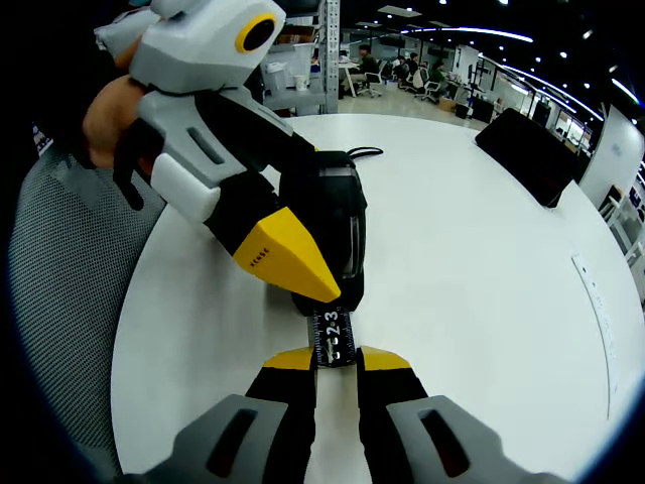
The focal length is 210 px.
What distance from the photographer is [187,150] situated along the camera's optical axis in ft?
0.201

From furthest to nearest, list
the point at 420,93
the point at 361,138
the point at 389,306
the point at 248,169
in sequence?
the point at 420,93
the point at 361,138
the point at 389,306
the point at 248,169

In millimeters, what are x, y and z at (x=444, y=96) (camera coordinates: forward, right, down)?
(3333, 2521, -3337)

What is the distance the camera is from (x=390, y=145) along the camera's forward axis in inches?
12.10

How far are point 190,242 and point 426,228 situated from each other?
235mm

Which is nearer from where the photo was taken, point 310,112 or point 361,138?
point 361,138

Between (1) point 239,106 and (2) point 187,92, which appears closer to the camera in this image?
(2) point 187,92

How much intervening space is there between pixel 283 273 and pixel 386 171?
0.217 m

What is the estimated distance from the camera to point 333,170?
0.100 meters

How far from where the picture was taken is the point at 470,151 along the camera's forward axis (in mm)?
324

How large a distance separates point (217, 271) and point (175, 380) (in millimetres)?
99

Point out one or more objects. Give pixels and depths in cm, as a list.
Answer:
- blade (332, 336): 11.7 cm

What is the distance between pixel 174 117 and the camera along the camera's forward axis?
60 mm

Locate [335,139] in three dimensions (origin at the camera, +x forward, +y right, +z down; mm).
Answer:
(320, 8, -177)

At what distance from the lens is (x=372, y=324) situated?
13.6 cm

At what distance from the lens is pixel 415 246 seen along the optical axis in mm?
177

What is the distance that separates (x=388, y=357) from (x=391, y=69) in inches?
224.94

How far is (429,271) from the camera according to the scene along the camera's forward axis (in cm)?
16.1
